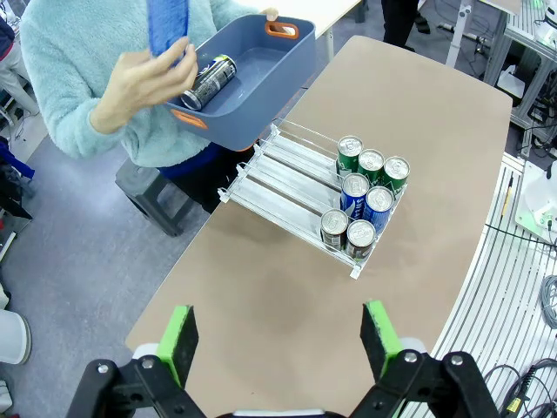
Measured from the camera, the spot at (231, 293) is 671 millimetres away.
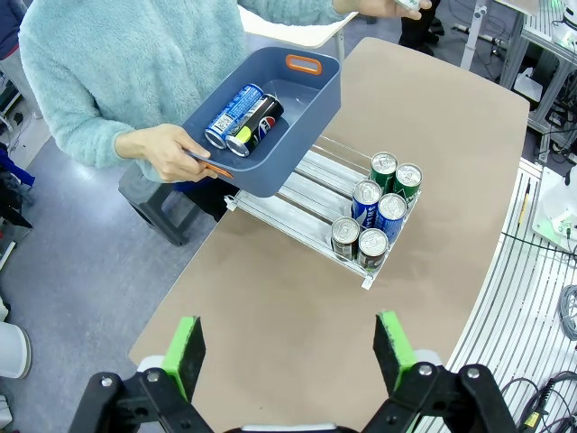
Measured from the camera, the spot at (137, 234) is 1853 millimetres away.
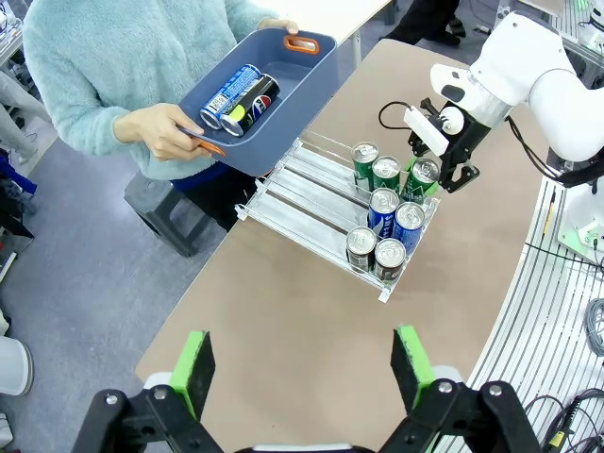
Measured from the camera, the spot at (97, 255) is 1884 millimetres away.
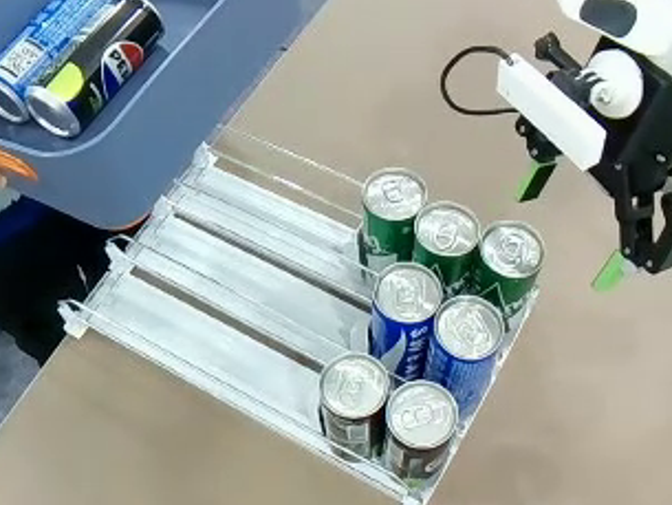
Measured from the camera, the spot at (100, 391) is 702 millimetres away.
